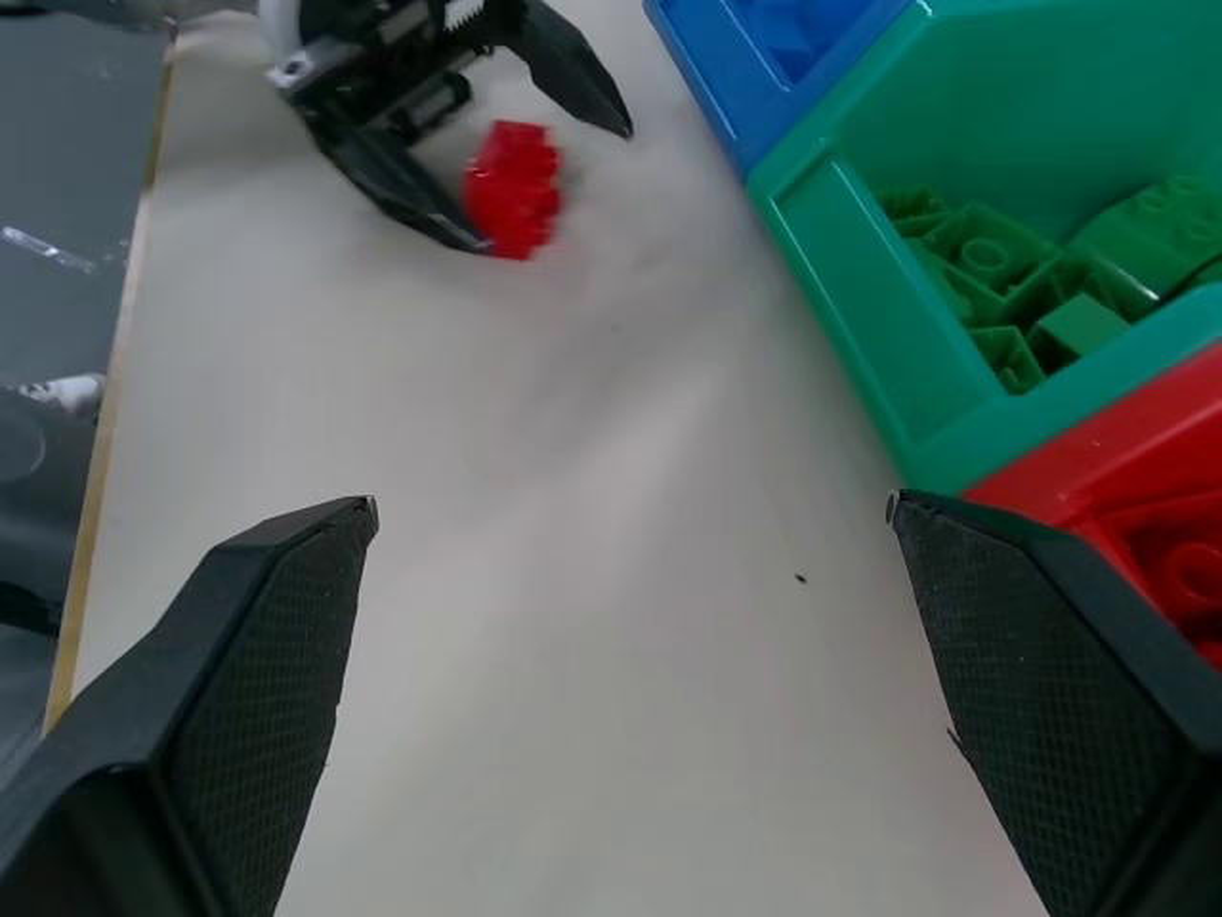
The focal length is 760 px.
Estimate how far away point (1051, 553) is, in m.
0.07
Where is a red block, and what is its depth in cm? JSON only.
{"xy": [510, 190], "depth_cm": 23.7}
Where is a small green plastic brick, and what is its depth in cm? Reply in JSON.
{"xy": [1079, 325], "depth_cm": 20.2}
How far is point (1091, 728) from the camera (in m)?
0.06
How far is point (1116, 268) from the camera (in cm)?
23.1
